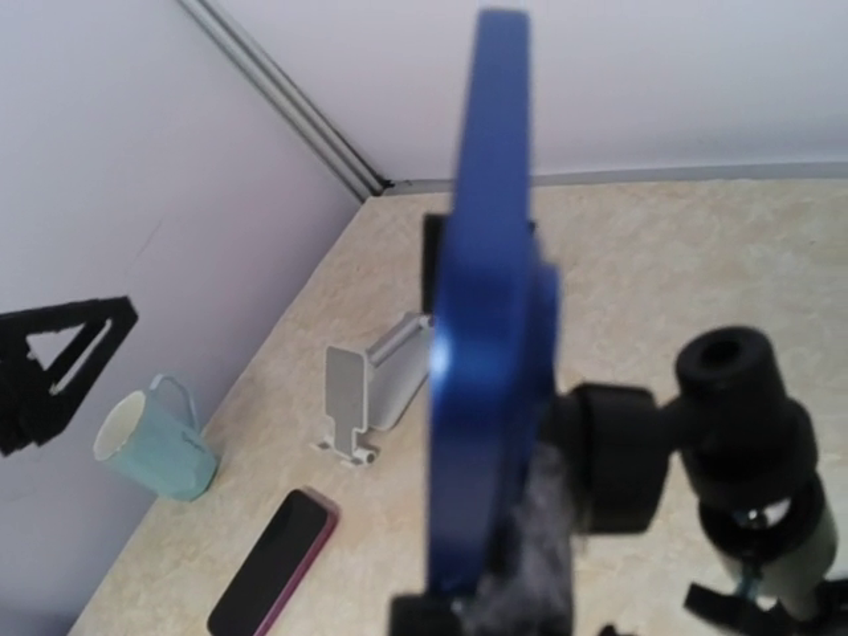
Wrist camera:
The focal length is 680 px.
- At what distance from the camera does the maroon phone appear (centimetres)? Round it. Return JSON.
- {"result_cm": 54}
- Not the length, the width: how wide is the mug (centimetres)? Round it. Return JSON.
- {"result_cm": 12}
- What is the depth value of the mug (centimetres)? Round it. Return JSON.
- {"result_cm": 63}
- What's the distance to the small silver folding stand from the camera position (centimetres)? Round it. Return JSON.
- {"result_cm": 61}
